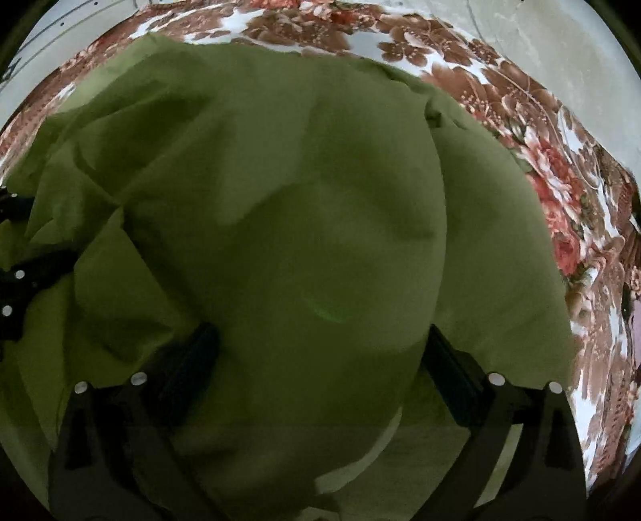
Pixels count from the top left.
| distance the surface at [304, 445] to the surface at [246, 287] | 0.075m. |
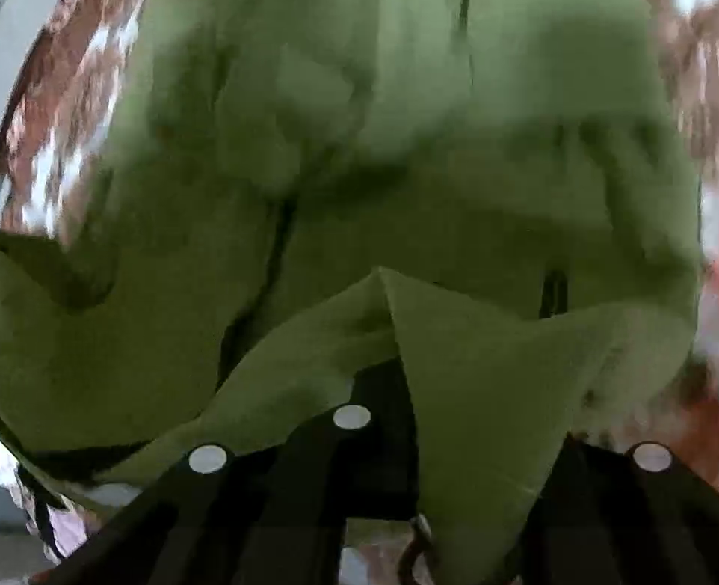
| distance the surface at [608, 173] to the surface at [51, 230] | 0.724m. |
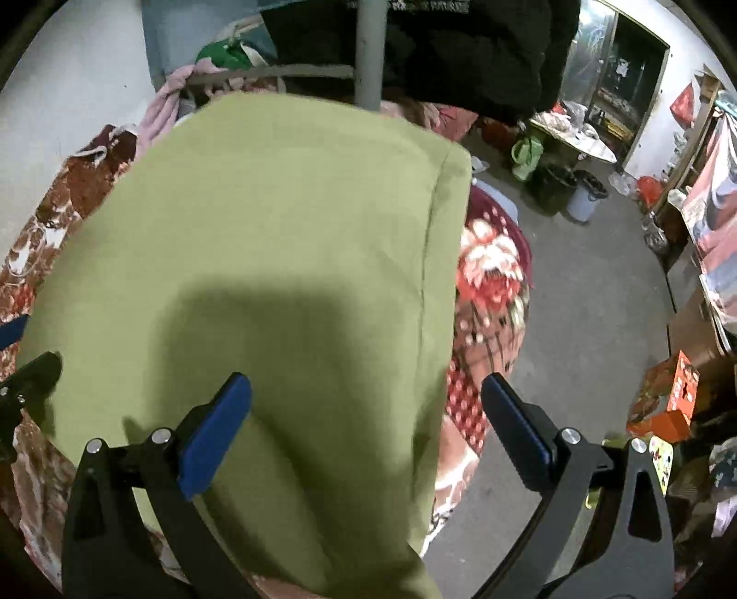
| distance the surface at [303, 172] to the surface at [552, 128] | 1.812m. |
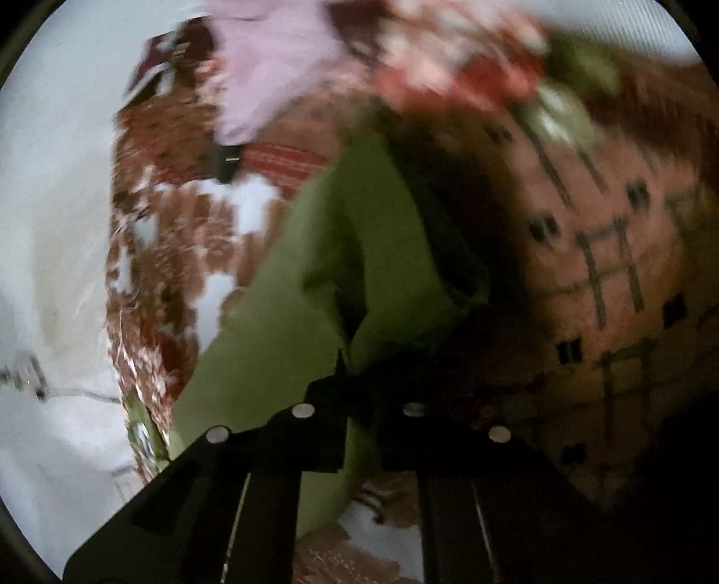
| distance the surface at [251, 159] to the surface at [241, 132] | 0.038m. |
